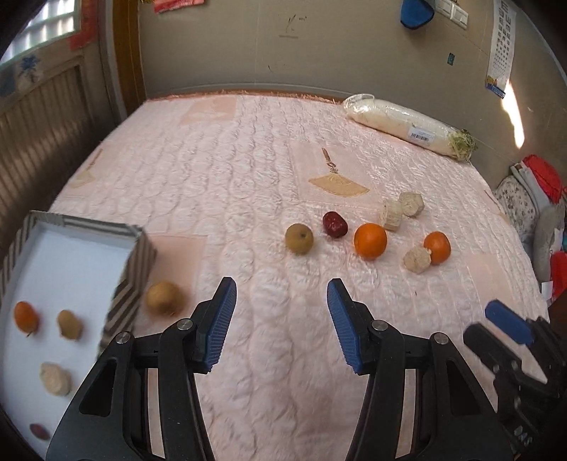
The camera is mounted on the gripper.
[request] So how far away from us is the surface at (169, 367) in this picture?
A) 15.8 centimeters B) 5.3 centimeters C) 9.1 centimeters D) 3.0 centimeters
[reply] B
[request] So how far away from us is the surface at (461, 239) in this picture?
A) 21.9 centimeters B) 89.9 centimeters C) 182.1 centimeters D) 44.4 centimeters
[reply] A
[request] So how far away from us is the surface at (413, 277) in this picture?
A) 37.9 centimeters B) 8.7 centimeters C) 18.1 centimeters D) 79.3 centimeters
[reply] C
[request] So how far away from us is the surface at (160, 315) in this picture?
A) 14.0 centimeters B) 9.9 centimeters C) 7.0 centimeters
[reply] A
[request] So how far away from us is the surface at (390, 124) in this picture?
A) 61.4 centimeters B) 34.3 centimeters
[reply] B
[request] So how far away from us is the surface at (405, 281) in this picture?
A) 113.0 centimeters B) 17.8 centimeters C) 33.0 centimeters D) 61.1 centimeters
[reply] B
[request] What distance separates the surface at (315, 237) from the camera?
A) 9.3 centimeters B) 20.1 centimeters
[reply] B
